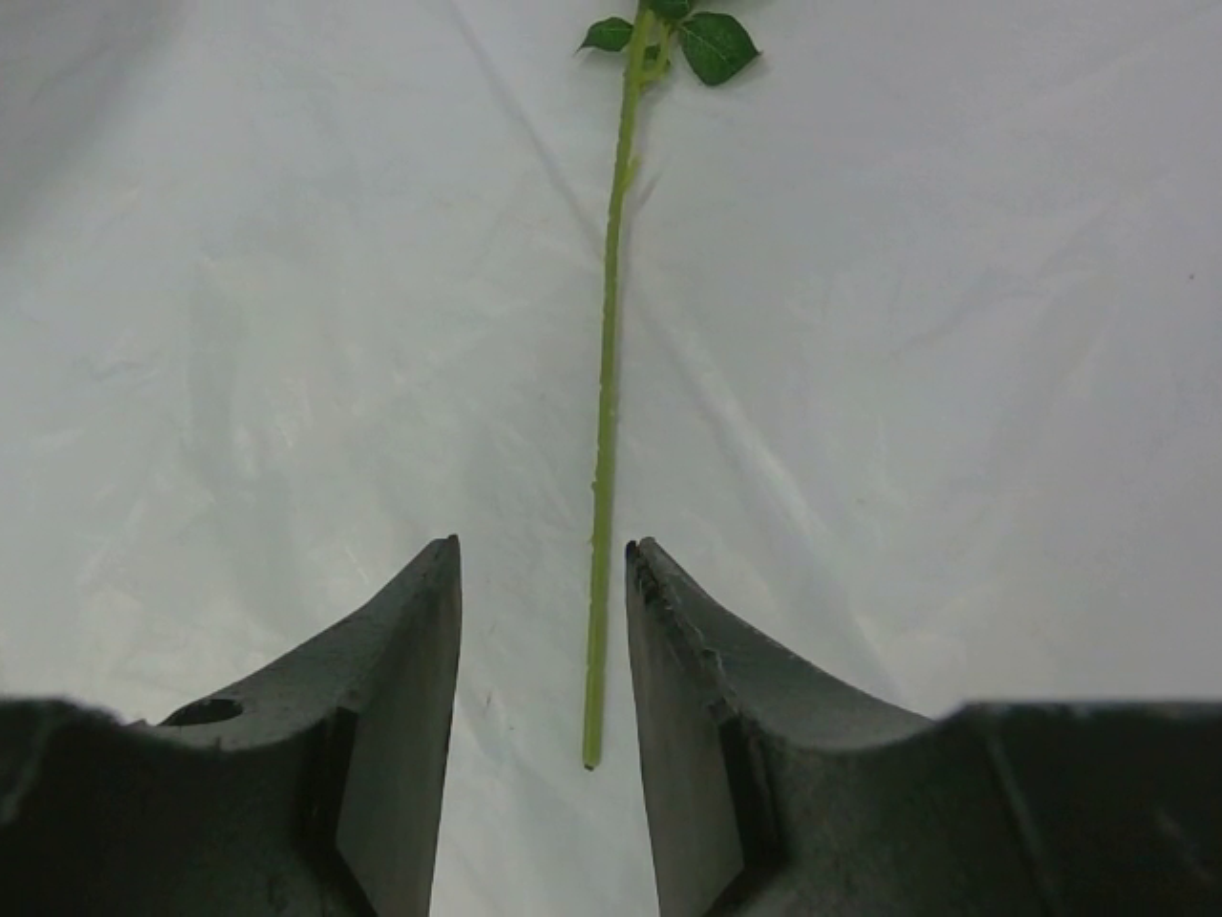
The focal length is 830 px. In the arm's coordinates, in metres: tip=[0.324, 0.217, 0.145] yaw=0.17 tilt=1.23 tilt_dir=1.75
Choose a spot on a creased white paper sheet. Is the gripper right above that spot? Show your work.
Creased white paper sheet: at (995, 396)
Where the gripper would land: (558, 646)
Gap right in the picture: about 0.154 m
Gap up in the picture: about 0.084 m
Picture right, in the arm's axes = (cos(yaw), sin(yaw)) = (cos(0.17), sin(0.17)) = (0.986, 0.169)
Picture up, in the arm's axes = (-sin(yaw), cos(yaw)) = (-0.169, 0.986)
Move = gap right * picture right + gap up * picture up = 0.154 * (0.986, 0.169) + 0.084 * (-0.169, 0.986) = (0.138, 0.109) m
New position = tip + move = (0.324, 0.217) + (0.138, 0.109) = (0.462, 0.326) m
Length of the move = sqrt(0.138^2 + 0.109^2) = 0.176 m
Lined up (within 0.02 m)? 0.176 >= 0.02, so no
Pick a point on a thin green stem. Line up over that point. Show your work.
Thin green stem: at (606, 415)
Where the gripper would land: (558, 646)
Gap right in the picture: about 0.017 m
Gap up in the picture: about 0.080 m
Picture right, in the arm's axes = (cos(yaw), sin(yaw)) = (cos(0.17), sin(0.17)) = (0.986, 0.169)
Picture up, in the arm's axes = (-sin(yaw), cos(yaw)) = (-0.169, 0.986)
Move = gap right * picture right + gap up * picture up = 0.017 * (0.986, 0.169) + 0.080 * (-0.169, 0.986) = (0.003, 0.082) m
New position = tip + move = (0.324, 0.217) + (0.003, 0.082) = (0.327, 0.299) m
Length of the move = sqrt(0.003^2 + 0.082^2) = 0.082 m
Lined up before the move (within 0.02 m)? 0.082 >= 0.02, so no
